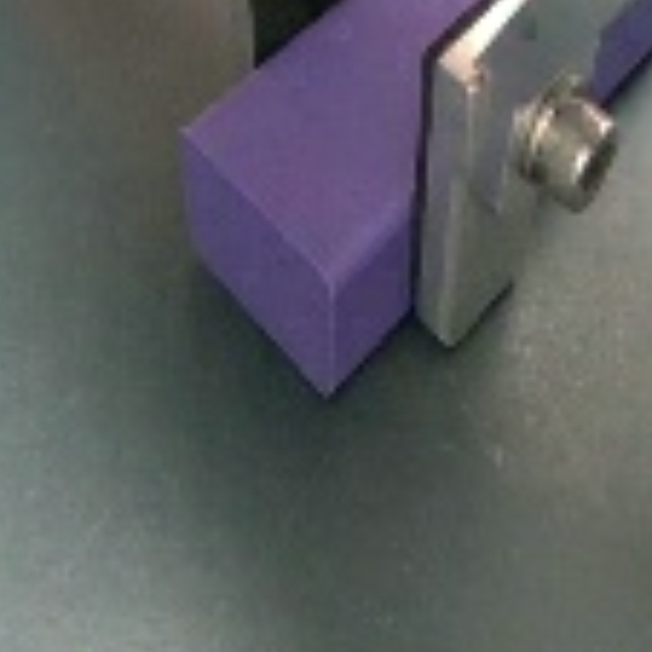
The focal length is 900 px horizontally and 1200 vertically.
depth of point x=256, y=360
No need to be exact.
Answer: From where the picture was taken, point x=256, y=360 is about 0.14 metres away.
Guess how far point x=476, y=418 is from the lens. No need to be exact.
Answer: Point x=476, y=418 has a depth from the camera of 0.13 metres.
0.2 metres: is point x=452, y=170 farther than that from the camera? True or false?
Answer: false
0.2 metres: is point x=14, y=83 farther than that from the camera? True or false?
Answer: false
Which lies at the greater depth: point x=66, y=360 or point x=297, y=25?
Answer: For point x=66, y=360 versus point x=297, y=25, the deeper object is point x=297, y=25.
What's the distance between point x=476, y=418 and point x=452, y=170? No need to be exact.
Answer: Point x=476, y=418 and point x=452, y=170 sit about 0.03 metres from each other.
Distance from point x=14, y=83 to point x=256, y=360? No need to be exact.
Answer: The Euclidean distance from point x=256, y=360 to point x=14, y=83 measures 0.06 metres.
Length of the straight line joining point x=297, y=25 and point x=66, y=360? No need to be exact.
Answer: A string stretched from point x=297, y=25 to point x=66, y=360 would measure 0.06 metres.
